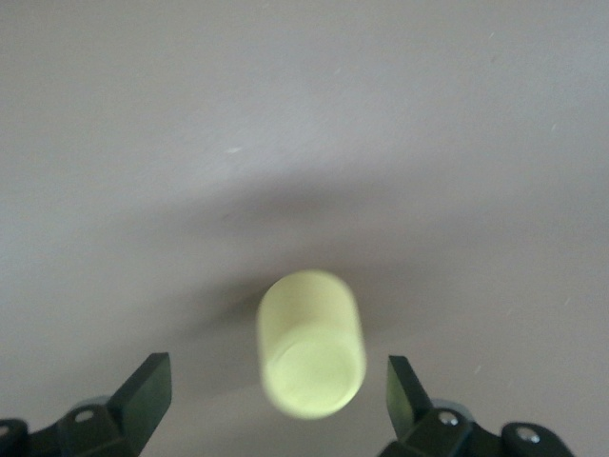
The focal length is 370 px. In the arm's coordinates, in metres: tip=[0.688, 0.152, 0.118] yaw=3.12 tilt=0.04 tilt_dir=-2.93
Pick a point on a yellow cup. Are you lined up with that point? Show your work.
Yellow cup: pixel (311, 351)
Going straight down, the gripper lands at: (284, 320)
Gap right in the picture ≈ 0.015 m
Gap up in the picture ≈ -0.012 m
Picture right, in the arm's axes = (cos(yaw), sin(yaw)) = (cos(3.12), sin(3.12)) = (-1.000, 0.022)
Picture up, in the arm's axes = (-sin(yaw), cos(yaw)) = (-0.022, -1.000)
Move = gap right * picture right + gap up * picture up = 0.015 * (-1.000, 0.022) + (-0.012) * (-0.022, -1.000) = (-0.015, 0.012) m
Target = tip + move = (0.688, 0.152) + (-0.015, 0.012) = (0.673, 0.164) m
Distance to move = sqrt((-0.015)^2 + 0.012^2) = 0.019 m
Lined up (within 0.02 m)? 0.019 < 0.02, so yes
